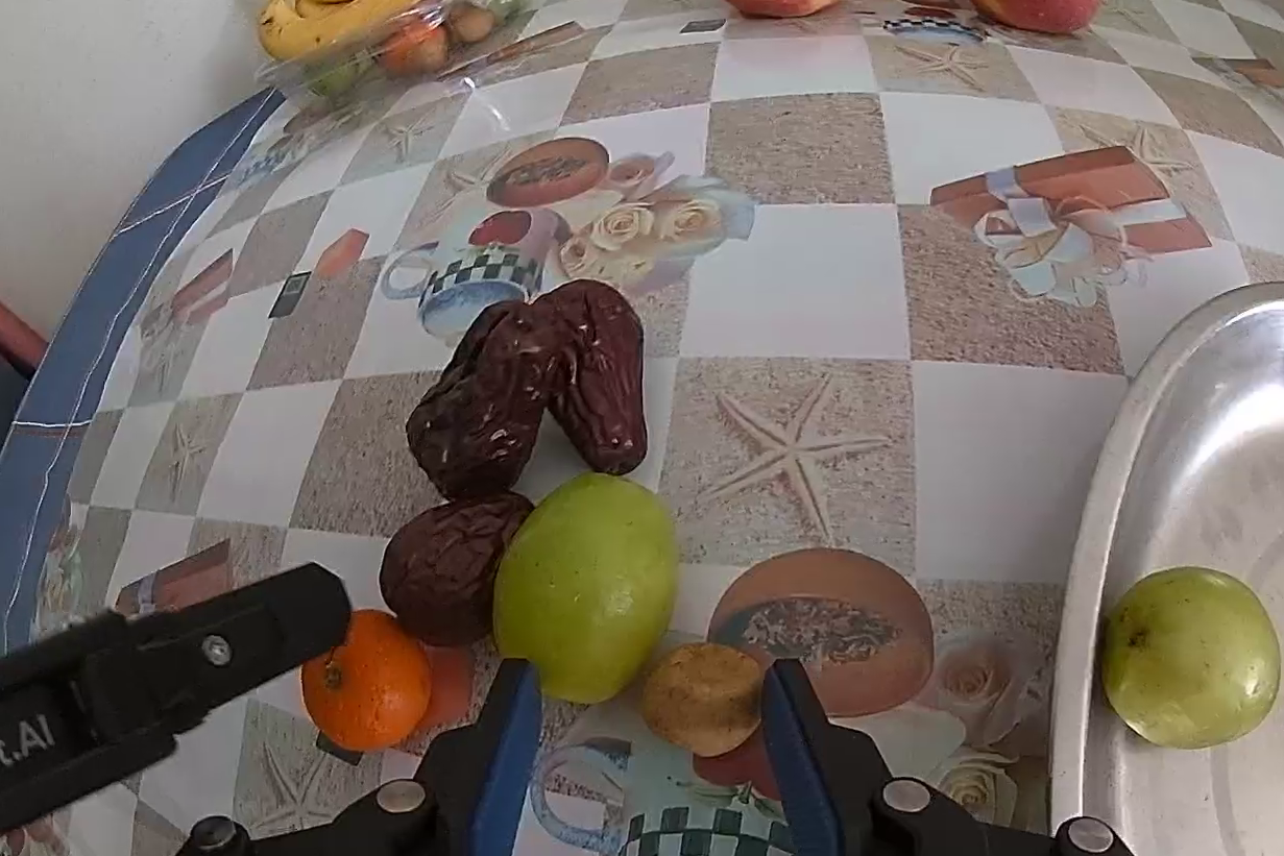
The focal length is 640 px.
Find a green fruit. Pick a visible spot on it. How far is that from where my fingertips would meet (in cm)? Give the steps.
Where the fingertips would meet: at (650, 688), depth ~ 12.9 cm
Green fruit: at (586, 579), depth ~ 12.3 cm
Ahead = object depth - fingertip depth = 12.3 - 12.9 = -0.6 cm
Right of the fingertips ~ -1.2 cm
Down from the fingertips ~ -2.3 cm
Straight-line distance = sqrt(ahead**2 + right**2 + down**2) = sqrt((-0.6)**2 + (-1.2)**2 + (-2.3)**2) = 2.7 cm
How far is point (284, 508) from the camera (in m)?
0.199
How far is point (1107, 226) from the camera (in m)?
0.148
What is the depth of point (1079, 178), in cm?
15.5
